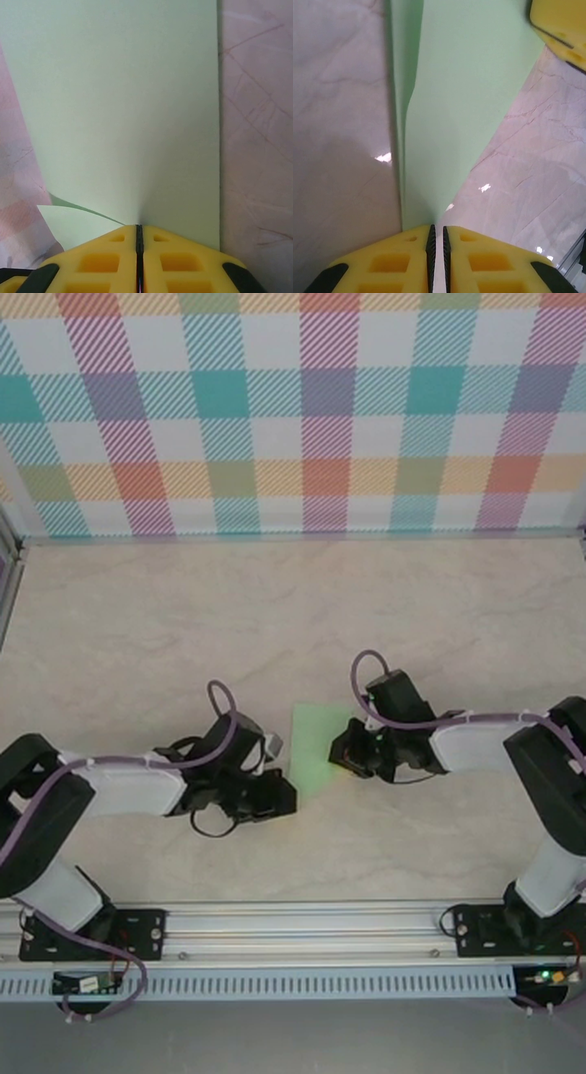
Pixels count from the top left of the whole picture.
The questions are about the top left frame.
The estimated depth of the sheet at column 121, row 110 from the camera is 8.1 centimeters.
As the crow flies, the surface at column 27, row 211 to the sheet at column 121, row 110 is 14.3 centimeters.
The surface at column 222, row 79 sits 5.6 centimeters from the camera.
